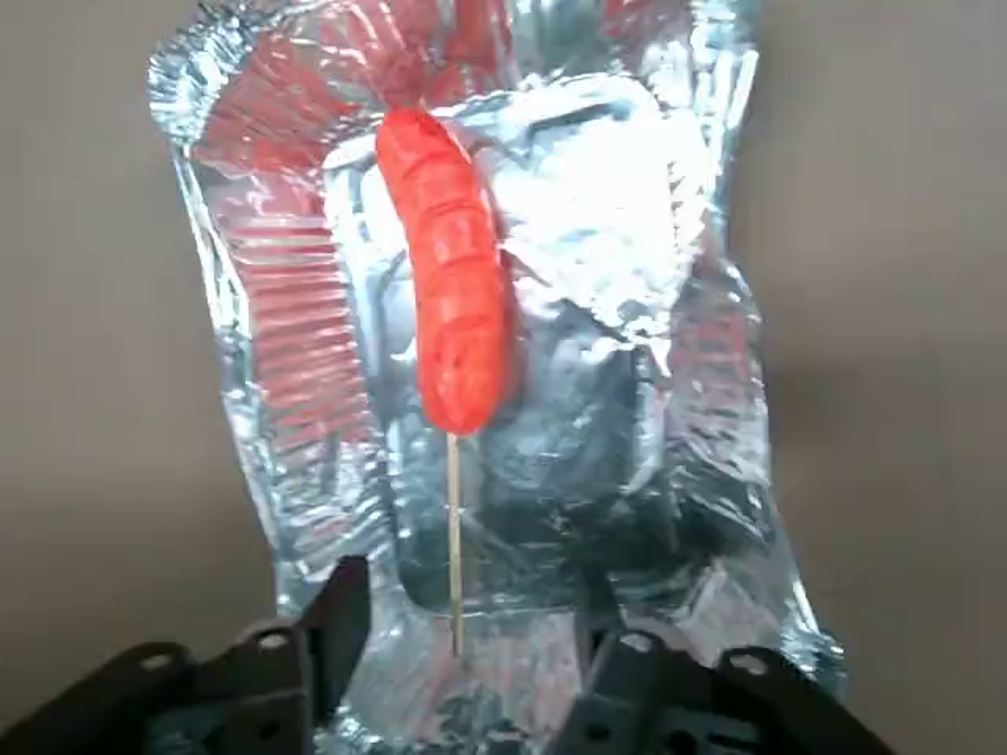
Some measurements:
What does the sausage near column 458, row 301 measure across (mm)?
It measures about 27 mm.
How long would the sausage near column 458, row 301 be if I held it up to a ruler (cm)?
9.9 cm end to end.
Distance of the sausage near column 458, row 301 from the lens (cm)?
The depth is 19.3 cm.
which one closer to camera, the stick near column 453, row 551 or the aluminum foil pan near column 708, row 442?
The aluminum foil pan is closer.
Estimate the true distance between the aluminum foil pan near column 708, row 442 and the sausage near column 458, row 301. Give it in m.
Somewhere around 0.087 m.
